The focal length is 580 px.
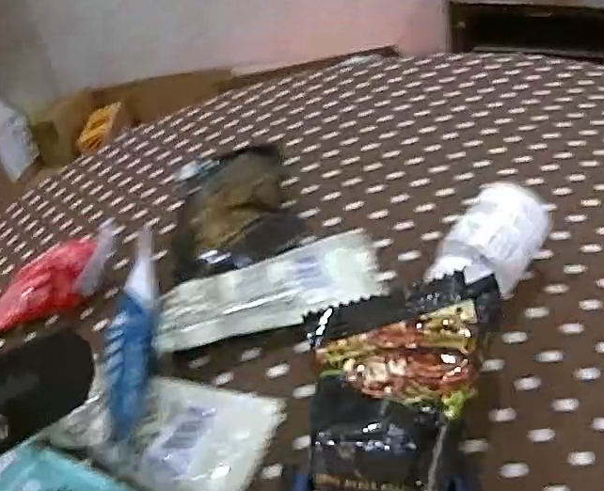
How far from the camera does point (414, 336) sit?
0.437 ft

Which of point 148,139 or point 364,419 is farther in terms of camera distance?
point 148,139

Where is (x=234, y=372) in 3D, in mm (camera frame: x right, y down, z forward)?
(-20, 36, 163)

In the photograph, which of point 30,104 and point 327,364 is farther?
point 30,104

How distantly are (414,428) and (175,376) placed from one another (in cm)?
8.1

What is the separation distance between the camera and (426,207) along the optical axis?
0.205 meters

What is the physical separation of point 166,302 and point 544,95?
19.6cm

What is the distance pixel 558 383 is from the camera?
0.449ft

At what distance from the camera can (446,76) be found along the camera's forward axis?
11.11 inches

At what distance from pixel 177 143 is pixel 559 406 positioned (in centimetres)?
22.3

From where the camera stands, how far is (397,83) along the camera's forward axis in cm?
28.8

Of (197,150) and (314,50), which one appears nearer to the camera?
(197,150)

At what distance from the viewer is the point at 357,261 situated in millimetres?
181

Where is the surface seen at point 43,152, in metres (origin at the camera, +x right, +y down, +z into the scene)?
(-0.584, -0.225, 1.218)

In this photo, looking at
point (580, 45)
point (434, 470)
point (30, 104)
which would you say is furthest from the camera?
point (30, 104)

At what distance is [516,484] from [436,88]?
0.205 metres

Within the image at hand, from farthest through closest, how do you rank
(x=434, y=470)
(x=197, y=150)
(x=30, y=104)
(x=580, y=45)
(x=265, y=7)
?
(x=30, y=104) > (x=265, y=7) > (x=580, y=45) > (x=197, y=150) > (x=434, y=470)

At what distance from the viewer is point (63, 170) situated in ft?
1.009

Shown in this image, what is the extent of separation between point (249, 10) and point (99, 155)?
35.23 inches

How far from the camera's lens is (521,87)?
26.4 centimetres

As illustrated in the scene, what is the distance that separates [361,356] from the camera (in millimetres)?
133

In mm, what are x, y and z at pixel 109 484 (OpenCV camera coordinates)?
(-53, 61, 140)

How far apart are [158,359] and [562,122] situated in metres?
0.190
